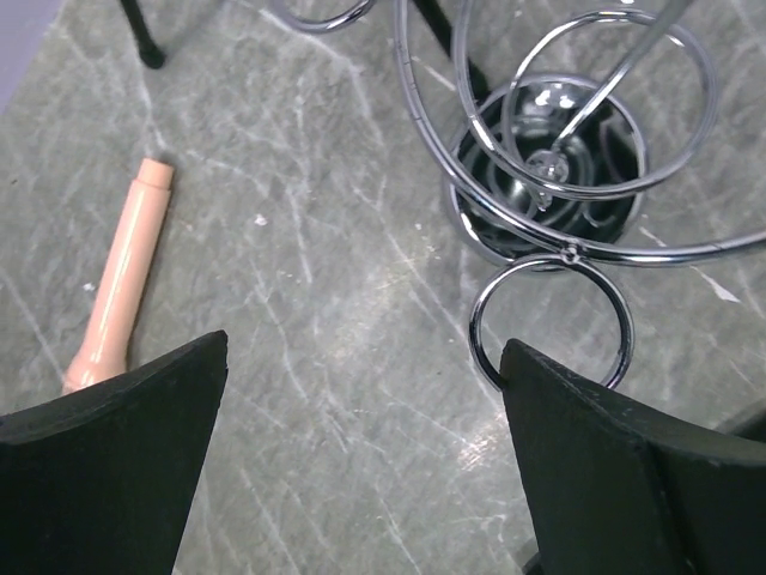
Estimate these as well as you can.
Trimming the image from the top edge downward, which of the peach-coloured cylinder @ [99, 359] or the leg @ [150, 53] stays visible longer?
the peach-coloured cylinder
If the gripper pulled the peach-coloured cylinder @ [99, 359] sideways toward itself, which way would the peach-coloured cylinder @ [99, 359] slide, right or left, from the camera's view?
right
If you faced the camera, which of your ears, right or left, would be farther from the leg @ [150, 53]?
left
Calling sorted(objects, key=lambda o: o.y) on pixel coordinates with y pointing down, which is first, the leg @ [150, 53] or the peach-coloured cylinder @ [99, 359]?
the leg
